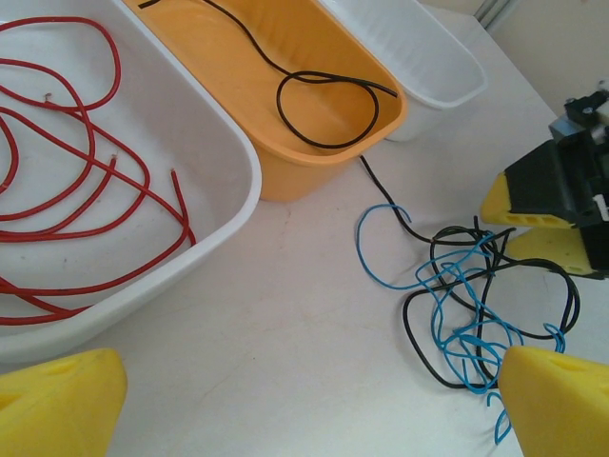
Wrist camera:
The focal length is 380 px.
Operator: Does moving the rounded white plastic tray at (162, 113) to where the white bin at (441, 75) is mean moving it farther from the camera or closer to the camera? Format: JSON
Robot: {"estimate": "farther"}
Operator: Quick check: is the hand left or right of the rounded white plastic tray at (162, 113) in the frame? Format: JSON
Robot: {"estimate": "right"}
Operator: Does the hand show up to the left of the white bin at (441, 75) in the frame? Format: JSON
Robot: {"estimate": true}
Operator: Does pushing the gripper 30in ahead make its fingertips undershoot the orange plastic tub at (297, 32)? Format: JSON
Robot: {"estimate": false}
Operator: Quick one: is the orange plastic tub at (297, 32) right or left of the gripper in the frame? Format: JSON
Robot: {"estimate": "left"}
